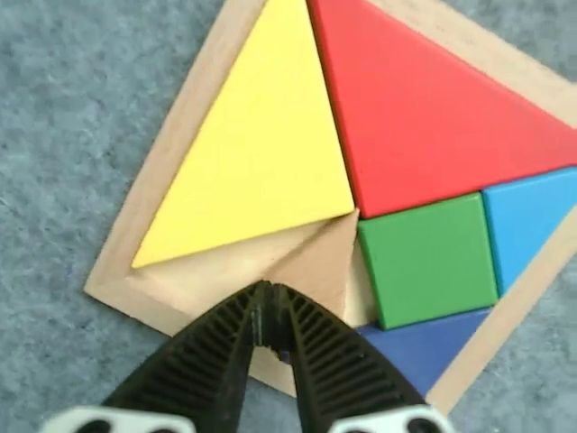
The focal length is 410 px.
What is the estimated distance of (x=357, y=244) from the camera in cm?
12.0

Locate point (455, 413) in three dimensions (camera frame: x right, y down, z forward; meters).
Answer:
(0.054, 0.067, 0.140)

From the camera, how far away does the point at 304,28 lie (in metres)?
0.103

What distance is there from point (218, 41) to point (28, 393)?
0.133 meters

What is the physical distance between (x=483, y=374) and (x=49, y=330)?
14.4cm

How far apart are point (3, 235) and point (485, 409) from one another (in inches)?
6.56

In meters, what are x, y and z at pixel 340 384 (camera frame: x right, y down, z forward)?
(0.009, 0.034, 0.084)

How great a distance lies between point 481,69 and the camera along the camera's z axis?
0.346ft

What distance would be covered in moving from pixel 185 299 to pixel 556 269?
11.1 centimetres

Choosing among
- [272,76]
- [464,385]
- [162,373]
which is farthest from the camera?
[464,385]

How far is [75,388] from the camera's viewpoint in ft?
0.457

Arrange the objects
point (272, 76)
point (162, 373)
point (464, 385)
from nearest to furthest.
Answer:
point (162, 373), point (272, 76), point (464, 385)

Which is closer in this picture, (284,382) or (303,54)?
(303,54)

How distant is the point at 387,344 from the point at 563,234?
6.0cm

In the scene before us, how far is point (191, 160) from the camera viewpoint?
0.112m

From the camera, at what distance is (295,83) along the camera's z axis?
0.348 feet

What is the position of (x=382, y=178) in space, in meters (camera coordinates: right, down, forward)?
(0.023, -0.011, 0.112)

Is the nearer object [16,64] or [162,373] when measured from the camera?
[162,373]

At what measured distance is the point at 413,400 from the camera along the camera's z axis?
0.080 metres

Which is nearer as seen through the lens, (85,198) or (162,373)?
(162,373)

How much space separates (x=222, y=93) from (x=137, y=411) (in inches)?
3.00

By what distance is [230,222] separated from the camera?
116mm

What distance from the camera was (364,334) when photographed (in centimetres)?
12.5
